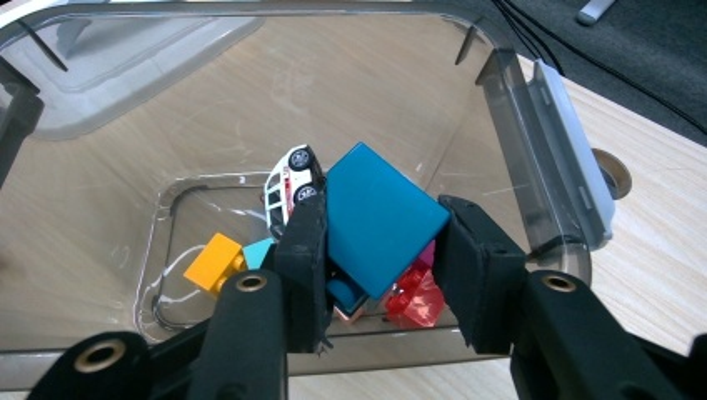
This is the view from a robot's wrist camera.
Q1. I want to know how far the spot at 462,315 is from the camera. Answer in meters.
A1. 0.080 m

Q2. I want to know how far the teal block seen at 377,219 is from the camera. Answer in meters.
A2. 0.092 m

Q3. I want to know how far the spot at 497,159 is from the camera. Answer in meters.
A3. 0.166 m

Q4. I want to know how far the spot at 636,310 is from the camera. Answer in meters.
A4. 0.243 m

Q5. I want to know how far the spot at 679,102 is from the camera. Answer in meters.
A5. 1.223 m

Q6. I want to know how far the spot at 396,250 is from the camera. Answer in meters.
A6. 0.090 m

